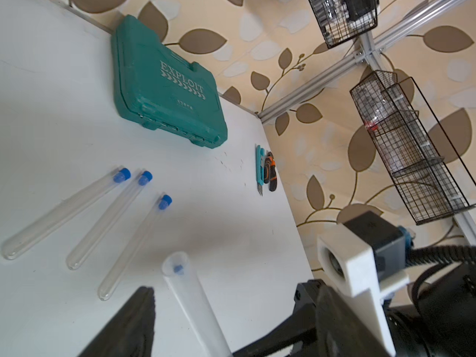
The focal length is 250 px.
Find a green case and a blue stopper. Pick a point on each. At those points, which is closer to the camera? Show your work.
Green case: at (166, 95), depth ≈ 43.9 cm
Blue stopper: at (122, 176), depth ≈ 35.4 cm
Comparison: 35.4 < 43.9
Closer to the camera: blue stopper
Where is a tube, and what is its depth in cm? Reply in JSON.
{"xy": [27, 238], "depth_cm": 24.9}
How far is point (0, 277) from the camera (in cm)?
22.3
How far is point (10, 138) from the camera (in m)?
0.272
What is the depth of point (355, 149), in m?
0.800
